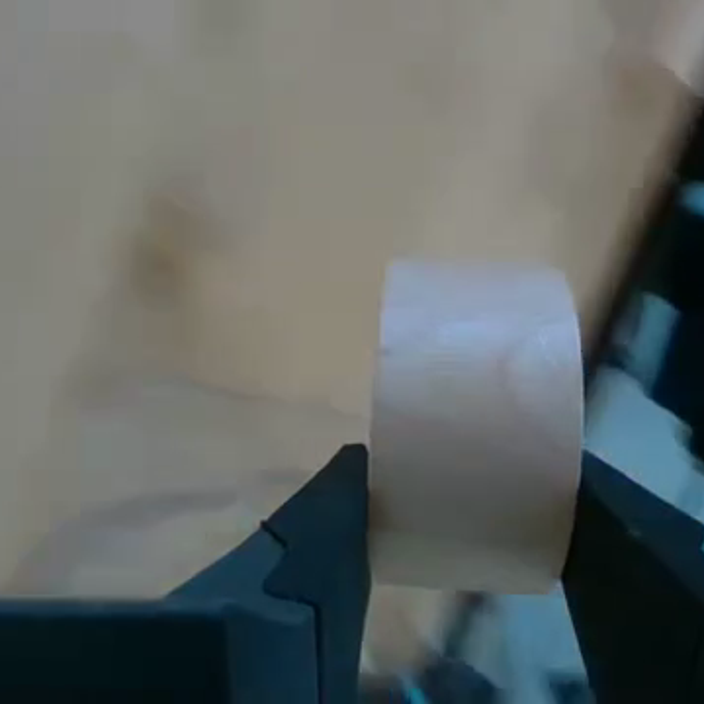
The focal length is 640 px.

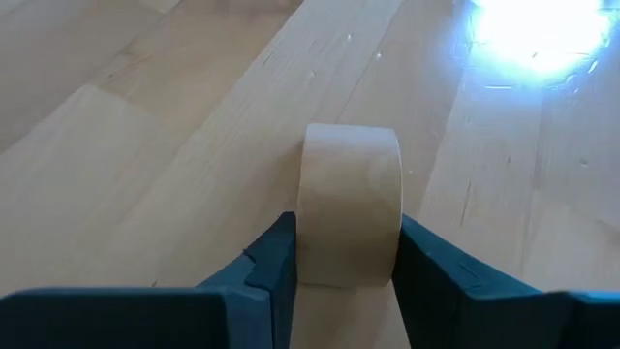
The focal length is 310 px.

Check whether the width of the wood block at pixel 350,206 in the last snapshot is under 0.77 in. no
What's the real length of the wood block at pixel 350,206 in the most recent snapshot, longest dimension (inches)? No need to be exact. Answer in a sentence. The actual length of the wood block at pixel 350,206 in the most recent snapshot is close to 2 in.
